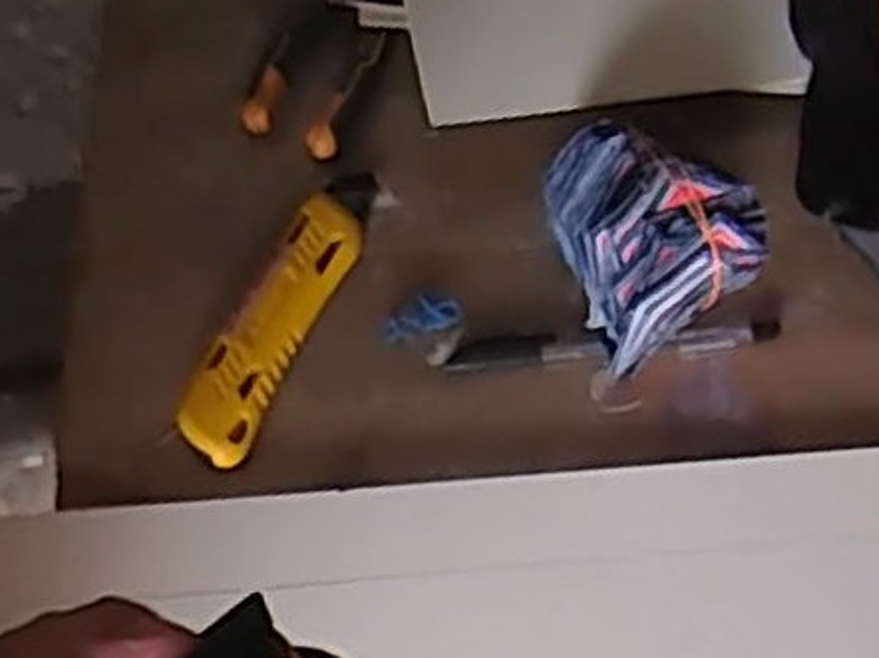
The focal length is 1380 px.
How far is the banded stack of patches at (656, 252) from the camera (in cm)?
56.9
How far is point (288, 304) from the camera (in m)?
0.589
